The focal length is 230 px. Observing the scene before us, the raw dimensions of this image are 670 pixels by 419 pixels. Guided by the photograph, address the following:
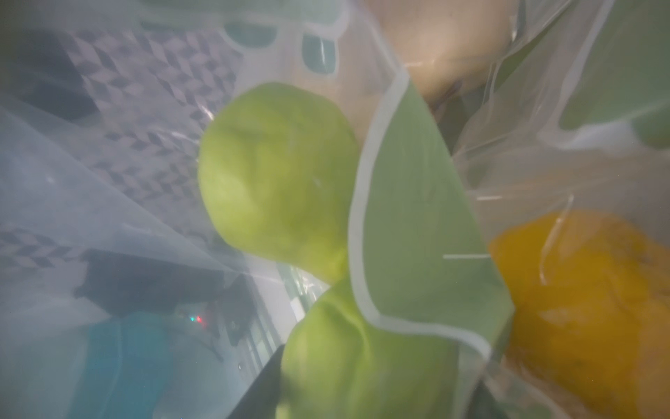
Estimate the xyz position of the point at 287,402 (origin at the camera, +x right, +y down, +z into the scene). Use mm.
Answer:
(-19, 54, 73)

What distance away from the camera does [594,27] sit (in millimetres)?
109

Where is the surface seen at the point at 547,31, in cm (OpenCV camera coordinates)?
(10.2, -8.9, 12.0)

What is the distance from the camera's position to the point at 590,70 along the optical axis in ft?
0.351

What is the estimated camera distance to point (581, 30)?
11.2 cm

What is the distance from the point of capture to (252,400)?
7.0 cm

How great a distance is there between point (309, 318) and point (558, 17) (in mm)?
178

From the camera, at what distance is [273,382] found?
0.077m

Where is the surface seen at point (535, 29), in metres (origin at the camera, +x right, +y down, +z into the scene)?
(0.097, -0.091, 0.121)

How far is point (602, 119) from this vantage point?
101 mm

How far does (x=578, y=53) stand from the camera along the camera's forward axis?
4.36 inches

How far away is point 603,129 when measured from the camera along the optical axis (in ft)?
0.329

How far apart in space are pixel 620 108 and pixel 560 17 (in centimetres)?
5.4

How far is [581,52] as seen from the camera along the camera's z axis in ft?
0.362
